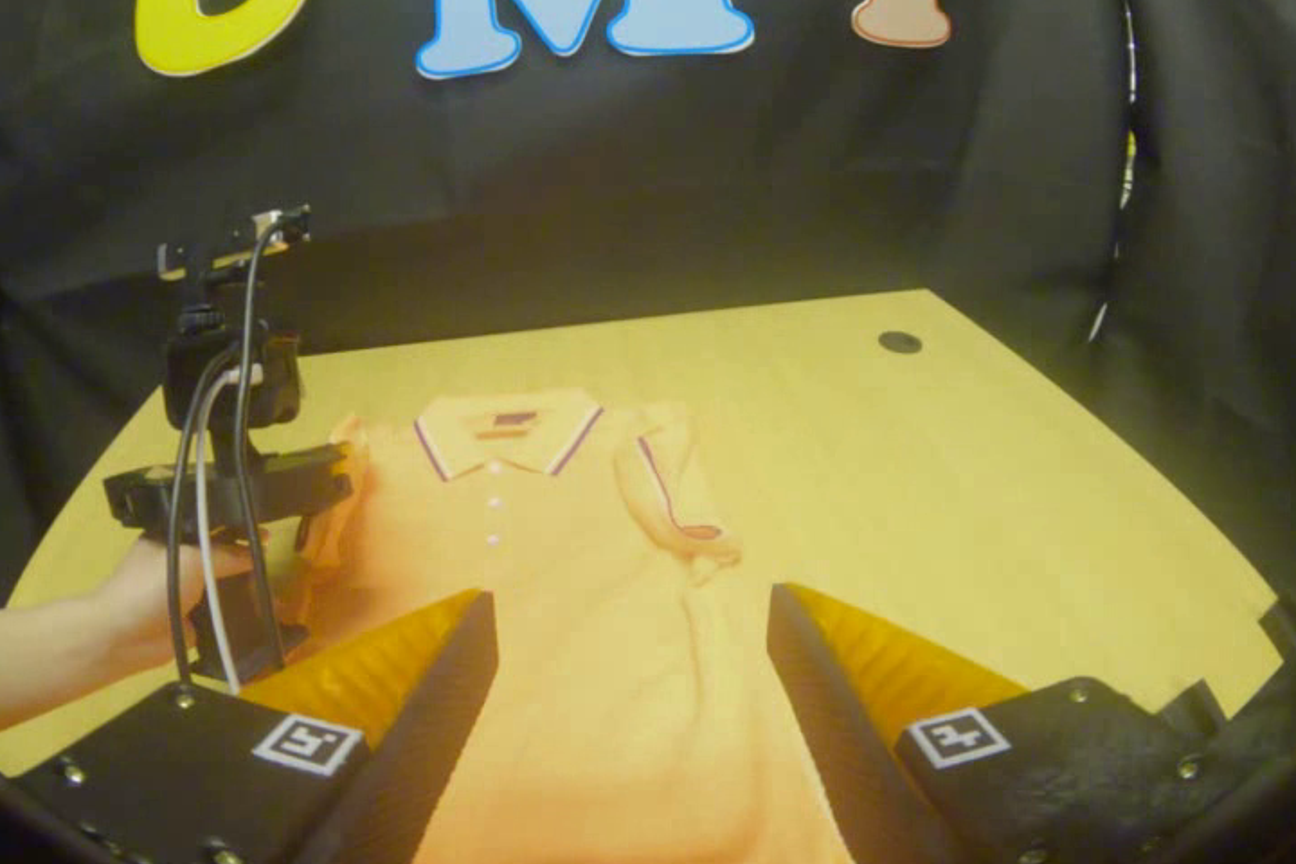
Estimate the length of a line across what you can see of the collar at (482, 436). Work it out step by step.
Actual size: about 15.4 cm
Edges: (421, 441), (590, 429)
Apparent size = sqrt((590 - 421)^2 + (441 - 429)^2) = 169 px
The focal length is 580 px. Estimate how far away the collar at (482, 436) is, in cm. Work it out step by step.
Depth = focal length * actual size / apparent size = 580 * 15.4 / 169 = 52.9 cm
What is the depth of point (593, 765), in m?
0.233
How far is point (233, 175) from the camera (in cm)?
51.5
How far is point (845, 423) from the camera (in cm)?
49.9
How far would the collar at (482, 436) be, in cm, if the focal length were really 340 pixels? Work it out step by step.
Depth = focal length * actual size / apparent size = 340 * 15.4 / 169 = 31.0 cm
